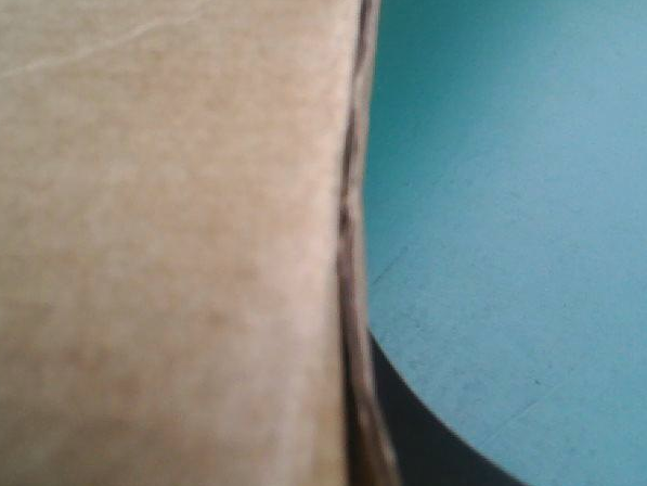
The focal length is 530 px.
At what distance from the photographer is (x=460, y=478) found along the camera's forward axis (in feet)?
0.21

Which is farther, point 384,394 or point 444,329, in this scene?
point 444,329

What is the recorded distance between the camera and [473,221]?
26.8cm

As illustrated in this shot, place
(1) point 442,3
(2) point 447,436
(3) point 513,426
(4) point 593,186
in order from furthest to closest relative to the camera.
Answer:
1. (1) point 442,3
2. (4) point 593,186
3. (3) point 513,426
4. (2) point 447,436

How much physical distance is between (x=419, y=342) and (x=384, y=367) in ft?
0.48

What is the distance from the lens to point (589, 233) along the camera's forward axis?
265 mm

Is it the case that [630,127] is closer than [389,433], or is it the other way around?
[389,433]

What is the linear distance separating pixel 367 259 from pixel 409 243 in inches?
0.88

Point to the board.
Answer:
[156,250]

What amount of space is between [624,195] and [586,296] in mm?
64

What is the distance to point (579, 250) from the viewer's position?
261 millimetres

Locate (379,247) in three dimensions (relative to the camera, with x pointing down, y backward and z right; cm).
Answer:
(0.2, -26.0, 2.7)

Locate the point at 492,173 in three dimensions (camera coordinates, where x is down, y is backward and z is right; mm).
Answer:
(-37, -282, 89)

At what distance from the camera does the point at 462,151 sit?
11.38 inches

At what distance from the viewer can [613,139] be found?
11.54 inches

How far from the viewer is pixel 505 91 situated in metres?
0.31

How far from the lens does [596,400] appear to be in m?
0.23

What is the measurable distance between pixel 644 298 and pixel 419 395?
0.12 meters
